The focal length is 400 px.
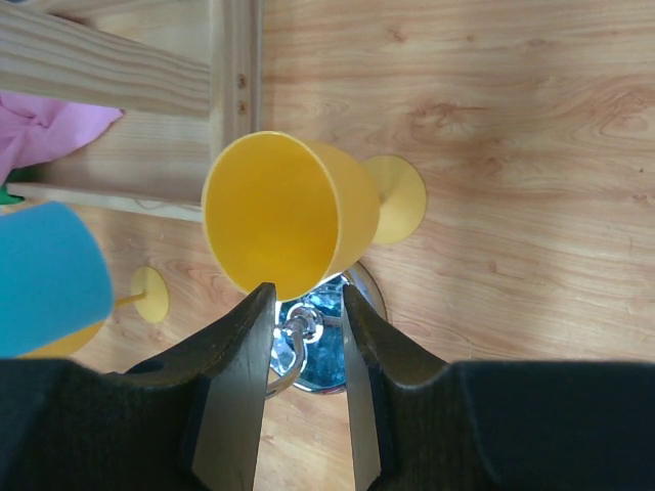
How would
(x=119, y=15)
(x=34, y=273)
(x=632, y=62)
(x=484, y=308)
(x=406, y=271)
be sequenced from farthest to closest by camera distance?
(x=119, y=15), (x=406, y=271), (x=484, y=308), (x=632, y=62), (x=34, y=273)

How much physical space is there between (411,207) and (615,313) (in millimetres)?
158

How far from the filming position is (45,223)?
0.756ft

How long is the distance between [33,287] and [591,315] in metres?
0.349

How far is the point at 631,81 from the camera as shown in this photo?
0.802 feet

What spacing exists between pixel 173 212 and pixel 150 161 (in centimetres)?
11.4

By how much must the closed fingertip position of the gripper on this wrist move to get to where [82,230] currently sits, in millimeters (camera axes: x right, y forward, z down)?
(-139, 88, -27)

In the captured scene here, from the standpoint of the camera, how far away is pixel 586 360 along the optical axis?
278mm

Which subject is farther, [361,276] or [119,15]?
[119,15]

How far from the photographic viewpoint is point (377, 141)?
13.09 inches

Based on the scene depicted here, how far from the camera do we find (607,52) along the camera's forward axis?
9.78 inches

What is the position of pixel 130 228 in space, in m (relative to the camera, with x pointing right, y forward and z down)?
(-0.252, 0.514, -0.019)

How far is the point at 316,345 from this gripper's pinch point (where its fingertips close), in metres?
0.231

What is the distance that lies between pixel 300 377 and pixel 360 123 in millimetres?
242

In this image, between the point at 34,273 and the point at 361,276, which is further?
the point at 361,276

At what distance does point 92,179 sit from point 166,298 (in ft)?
0.644

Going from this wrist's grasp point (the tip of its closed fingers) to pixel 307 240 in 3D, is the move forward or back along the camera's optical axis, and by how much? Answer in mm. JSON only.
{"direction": "forward", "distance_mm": 108}

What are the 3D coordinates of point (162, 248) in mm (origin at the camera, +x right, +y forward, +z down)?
(-200, 489, 6)

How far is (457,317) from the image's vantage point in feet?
1.050

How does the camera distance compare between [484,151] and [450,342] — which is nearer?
[484,151]

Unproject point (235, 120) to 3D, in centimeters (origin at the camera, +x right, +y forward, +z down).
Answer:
(-8.0, 35.9, -11.1)

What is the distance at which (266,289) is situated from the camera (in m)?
0.138

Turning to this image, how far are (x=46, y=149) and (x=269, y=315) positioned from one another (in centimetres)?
57.5

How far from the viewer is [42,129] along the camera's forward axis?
53.9 cm

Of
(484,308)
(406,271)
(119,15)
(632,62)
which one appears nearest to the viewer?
(632,62)

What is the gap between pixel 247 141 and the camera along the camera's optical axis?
196mm

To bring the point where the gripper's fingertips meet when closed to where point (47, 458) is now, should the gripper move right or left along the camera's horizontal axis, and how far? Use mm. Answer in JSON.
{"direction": "left", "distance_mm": 17}
